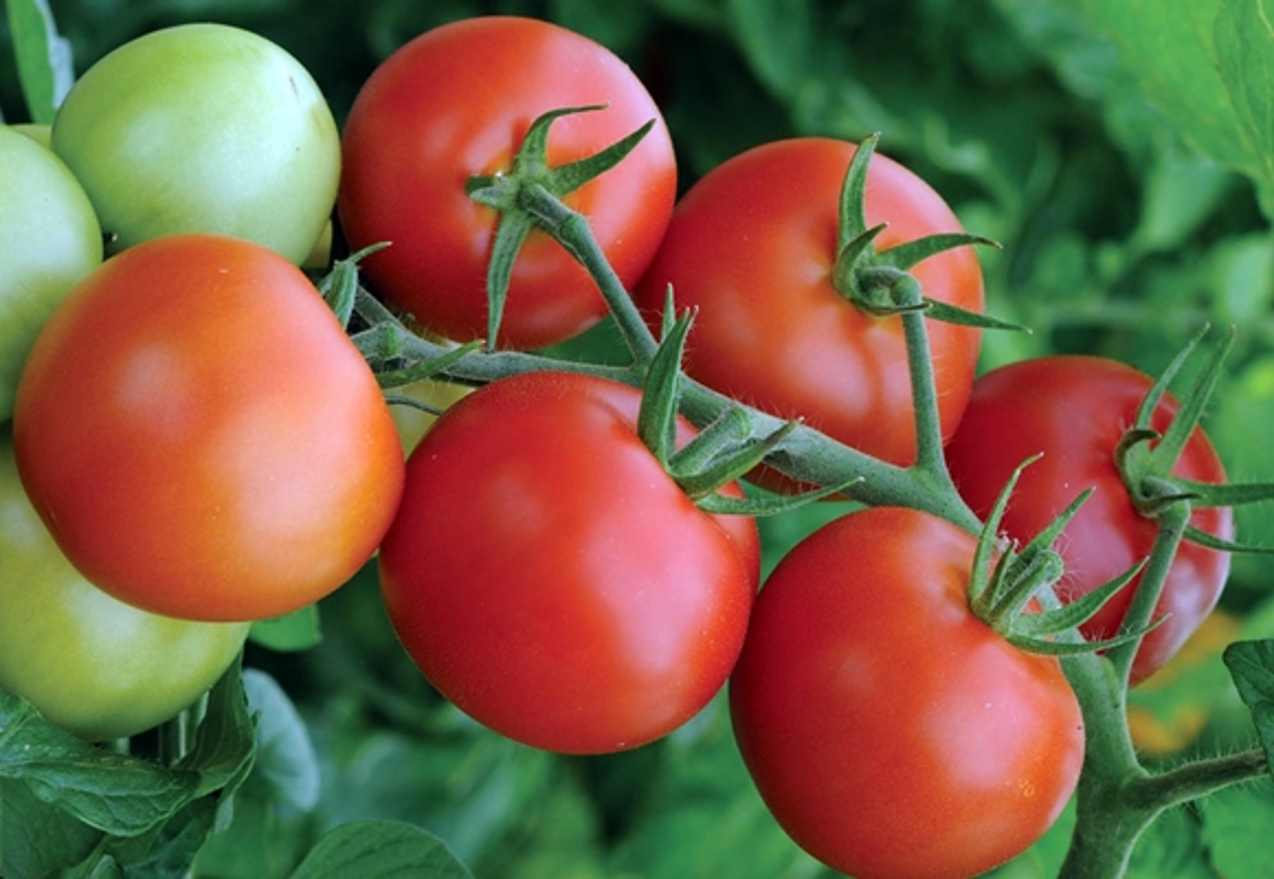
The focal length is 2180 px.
Is the green tomato at 203,139 small enough across to fit a 2.5cm opening?
=> Nope.
From the image, estimate how long the tomato calyx at 530,194 really is.
=> The longest visible dimension of the tomato calyx at 530,194 is 5.2cm.
To pick up the ripe tomato at 207,434, how wide is it across?
=> A grasp on the ripe tomato at 207,434 requires a jaw opening of about 6.8cm.
